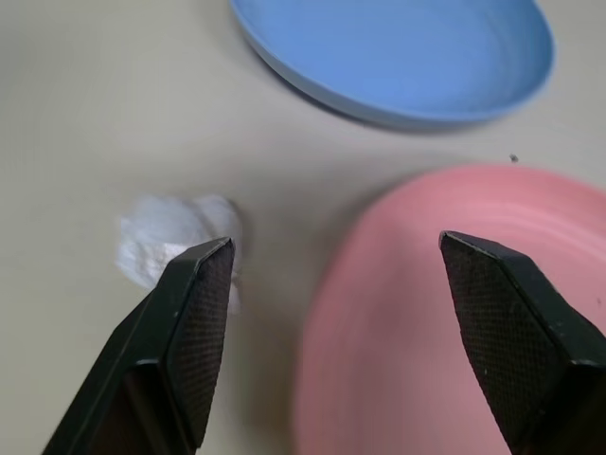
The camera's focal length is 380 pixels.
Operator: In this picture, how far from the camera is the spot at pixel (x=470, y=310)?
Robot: 0.086 metres
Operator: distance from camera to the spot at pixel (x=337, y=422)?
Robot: 0.109 metres
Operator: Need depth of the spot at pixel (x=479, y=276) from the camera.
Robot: 0.082 metres
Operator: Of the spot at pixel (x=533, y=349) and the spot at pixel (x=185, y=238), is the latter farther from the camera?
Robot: yes
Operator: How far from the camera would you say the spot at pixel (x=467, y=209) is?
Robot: 0.161 metres
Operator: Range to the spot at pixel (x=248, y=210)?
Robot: 0.161 metres
